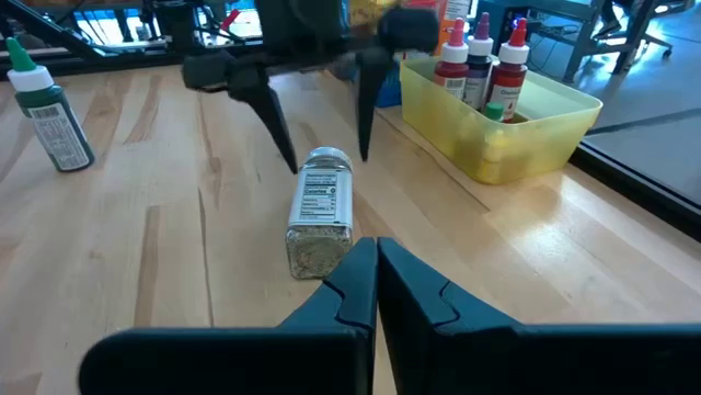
How far away does the point at column 218, row 94 sit from the point where this was shot? No need to be exact.
=> 51 cm
How far away does the point at column 127, row 92 sit from the point where this was shot? No need to be exact.
=> 52 cm
How far away does the point at column 262, row 81 sit from the point where this was shot? No need to be exact.
=> 26 cm
